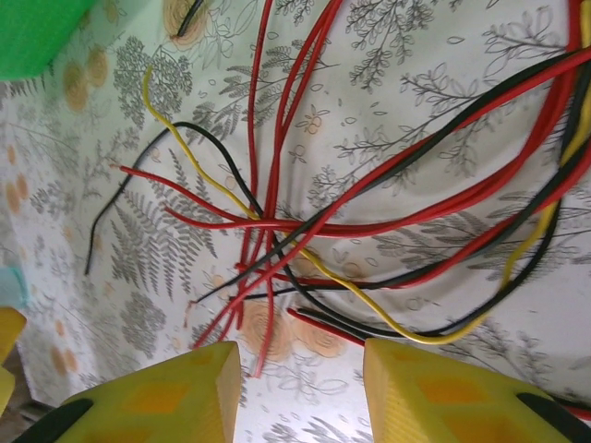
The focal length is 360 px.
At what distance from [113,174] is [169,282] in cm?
9.8

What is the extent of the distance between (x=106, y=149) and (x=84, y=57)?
0.238 ft

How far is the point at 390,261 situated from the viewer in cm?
16.2

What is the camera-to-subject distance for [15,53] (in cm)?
26.1

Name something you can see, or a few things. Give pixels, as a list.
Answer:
- crossed cables [305, 222]

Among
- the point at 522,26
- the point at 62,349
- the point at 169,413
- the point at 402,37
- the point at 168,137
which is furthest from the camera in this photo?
the point at 62,349

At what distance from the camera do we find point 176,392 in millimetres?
69

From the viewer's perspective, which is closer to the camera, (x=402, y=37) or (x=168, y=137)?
(x=402, y=37)

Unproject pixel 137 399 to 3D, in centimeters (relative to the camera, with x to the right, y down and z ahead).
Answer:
(-3.0, 3.4, 6.8)

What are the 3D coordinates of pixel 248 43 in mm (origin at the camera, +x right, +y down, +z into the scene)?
(-26, -92, 185)

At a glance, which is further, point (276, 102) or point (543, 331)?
point (276, 102)

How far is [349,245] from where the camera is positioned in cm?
17.3

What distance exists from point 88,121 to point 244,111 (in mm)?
172

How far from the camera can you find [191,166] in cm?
22.8

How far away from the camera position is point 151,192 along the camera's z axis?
10.15 inches

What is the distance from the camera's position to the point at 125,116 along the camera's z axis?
260 millimetres

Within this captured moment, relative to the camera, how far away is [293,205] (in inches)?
7.38

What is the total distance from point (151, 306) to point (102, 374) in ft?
0.483
